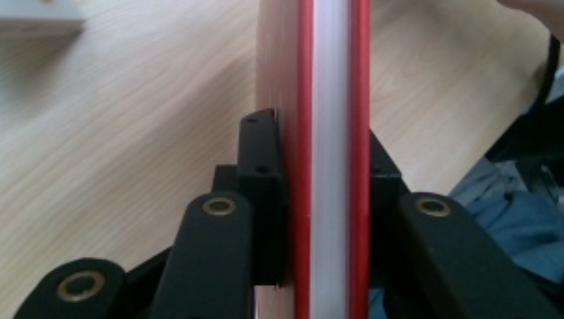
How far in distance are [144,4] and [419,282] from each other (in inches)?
11.46

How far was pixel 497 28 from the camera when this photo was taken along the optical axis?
1.503ft

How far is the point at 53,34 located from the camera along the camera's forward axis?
24.2cm

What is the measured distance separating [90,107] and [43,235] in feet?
0.304

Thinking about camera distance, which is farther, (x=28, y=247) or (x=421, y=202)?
(x=28, y=247)

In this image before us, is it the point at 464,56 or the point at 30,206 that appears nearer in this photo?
the point at 30,206

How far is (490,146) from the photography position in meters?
0.448

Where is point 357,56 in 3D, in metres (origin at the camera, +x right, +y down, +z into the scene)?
(0.013, -0.018, 0.070)

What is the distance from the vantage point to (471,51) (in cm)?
43.9

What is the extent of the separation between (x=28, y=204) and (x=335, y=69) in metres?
0.263

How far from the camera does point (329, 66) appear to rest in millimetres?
71

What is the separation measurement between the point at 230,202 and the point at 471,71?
431 mm

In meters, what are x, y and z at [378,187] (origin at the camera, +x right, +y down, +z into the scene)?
(0.019, 0.005, 0.082)

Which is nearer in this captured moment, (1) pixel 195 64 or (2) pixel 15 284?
(2) pixel 15 284

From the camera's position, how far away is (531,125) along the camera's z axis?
19.03 inches

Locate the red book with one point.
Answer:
[331,55]

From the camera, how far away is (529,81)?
0.479m

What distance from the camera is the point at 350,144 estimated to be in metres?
0.072
